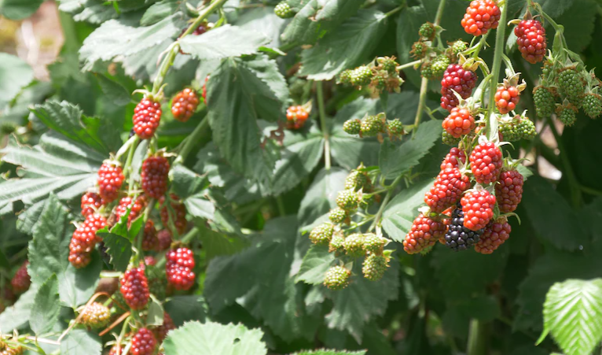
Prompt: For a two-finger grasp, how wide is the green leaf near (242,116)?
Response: ~1.8 inches

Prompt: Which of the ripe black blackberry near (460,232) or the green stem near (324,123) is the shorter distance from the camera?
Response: the ripe black blackberry

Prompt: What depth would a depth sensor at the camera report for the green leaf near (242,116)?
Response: ~22.8 inches

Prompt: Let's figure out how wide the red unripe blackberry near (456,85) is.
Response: ~0.7 inches

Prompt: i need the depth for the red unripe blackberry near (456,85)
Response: ~18.2 inches

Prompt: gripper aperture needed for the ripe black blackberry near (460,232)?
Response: ~0.8 inches

